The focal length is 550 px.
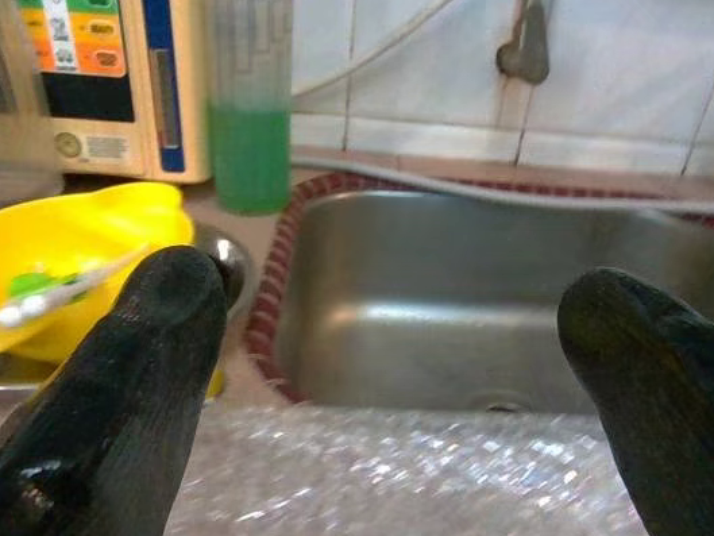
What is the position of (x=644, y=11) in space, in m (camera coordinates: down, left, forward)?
(-0.251, -0.281, 0.520)

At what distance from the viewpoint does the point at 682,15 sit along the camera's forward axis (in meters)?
0.522

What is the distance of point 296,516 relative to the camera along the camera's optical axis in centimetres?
18.1

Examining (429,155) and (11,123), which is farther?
(429,155)

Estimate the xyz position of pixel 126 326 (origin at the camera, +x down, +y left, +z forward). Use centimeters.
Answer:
(0.8, 3.2, 7.5)

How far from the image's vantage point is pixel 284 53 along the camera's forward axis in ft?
1.229

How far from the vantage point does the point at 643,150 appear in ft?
1.919

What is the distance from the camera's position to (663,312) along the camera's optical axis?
8.0 centimetres

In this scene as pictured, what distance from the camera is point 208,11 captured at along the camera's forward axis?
354mm

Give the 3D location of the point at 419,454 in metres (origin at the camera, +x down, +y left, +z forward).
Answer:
(0.070, -0.023, 0.205)

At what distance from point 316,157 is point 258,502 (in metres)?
0.411

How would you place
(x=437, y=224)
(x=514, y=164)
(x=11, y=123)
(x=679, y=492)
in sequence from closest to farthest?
(x=679, y=492)
(x=11, y=123)
(x=437, y=224)
(x=514, y=164)

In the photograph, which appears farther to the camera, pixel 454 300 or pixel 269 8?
pixel 454 300

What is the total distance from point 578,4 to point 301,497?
1.719 feet

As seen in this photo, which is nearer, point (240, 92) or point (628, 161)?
point (240, 92)

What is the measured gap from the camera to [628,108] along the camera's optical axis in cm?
56.4

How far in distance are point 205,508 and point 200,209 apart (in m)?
0.278

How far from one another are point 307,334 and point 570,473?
29.3 centimetres

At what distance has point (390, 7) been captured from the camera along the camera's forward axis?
512mm

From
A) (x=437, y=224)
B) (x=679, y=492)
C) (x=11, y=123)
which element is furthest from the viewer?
(x=437, y=224)

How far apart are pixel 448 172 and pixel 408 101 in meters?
0.085

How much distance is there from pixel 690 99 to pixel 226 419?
58.2 cm

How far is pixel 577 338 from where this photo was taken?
0.099 m
